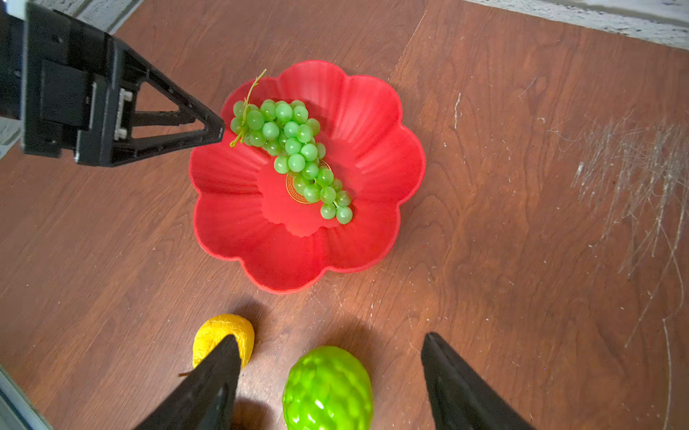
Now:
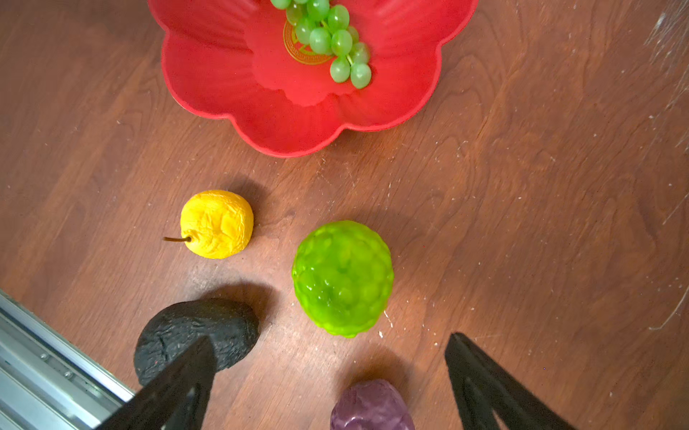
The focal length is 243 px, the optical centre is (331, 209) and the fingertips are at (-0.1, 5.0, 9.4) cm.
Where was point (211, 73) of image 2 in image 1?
[229, 217]
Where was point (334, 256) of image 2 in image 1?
[316, 390]
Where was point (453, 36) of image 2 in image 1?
[409, 196]
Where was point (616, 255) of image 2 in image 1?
[587, 379]
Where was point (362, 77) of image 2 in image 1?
[345, 217]
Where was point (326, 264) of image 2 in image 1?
[309, 398]
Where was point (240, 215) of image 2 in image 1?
[243, 340]
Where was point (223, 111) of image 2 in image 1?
[235, 253]
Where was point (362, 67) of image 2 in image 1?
[345, 210]
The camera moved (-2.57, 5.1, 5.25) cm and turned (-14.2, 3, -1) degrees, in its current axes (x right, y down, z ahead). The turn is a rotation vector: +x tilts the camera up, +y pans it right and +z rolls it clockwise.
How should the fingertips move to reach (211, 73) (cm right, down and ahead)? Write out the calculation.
Match in image 1: (229, 217)
Lens distortion: small, but non-square pixels can throw off triangulation
Depth by eye ≈ 21.3 cm
Right of the camera ≈ -10.5 cm
Down from the camera ≈ -11.2 cm
Offset = (right, down, depth) - fingertips = (-10.5, -11.2, 21.3) - (-0.1, 5.0, 9.4) = (-10.4, -16.2, 11.9) cm
If I closed now, would that point be between the fingertips? no
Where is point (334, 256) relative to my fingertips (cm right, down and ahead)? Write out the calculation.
Match in image 1: (316, 390)
Lens distortion: small, but non-square pixels can throw off triangulation
Depth by eye ≈ 15.5 cm
Right of the camera ≈ 0.2 cm
Down from the camera ≈ 2.8 cm
Offset = (right, down, depth) - fingertips = (0.2, 2.8, 15.5) - (-0.1, 5.0, 9.4) = (0.3, -2.2, 6.1) cm
If I closed now, would that point be between the fingertips? no
